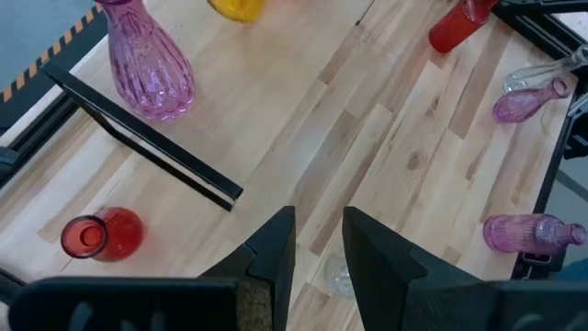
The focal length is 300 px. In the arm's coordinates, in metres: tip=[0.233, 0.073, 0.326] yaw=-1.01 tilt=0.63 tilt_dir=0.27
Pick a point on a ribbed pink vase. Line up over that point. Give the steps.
Ribbed pink vase: pixel (152, 69)
Spot straight below the gripper: (256, 238)
Error right in the picture ≈ -0.103 m
Error up in the picture ≈ 0.126 m
Picture right, in the arm's axes = (cos(yaw), sin(yaw)) = (cos(-1.01), sin(-1.01)) = (0.532, -0.847)
Picture up, in the arm's axes = (-sin(yaw), cos(yaw)) = (0.847, 0.532)
Move = error right × picture right + error up × picture up = -0.103 × (0.532, -0.847) + 0.126 × (0.847, 0.532) = (0.052, 0.154) m
Target = tip + move = (0.233, 0.073) + (0.052, 0.154) = (0.285, 0.227) m
Length of the move = √(0.052² + 0.154²) = 0.163 m
Lined up before moving (within 0.02 m)? 0.163 ≥ 0.02, so no
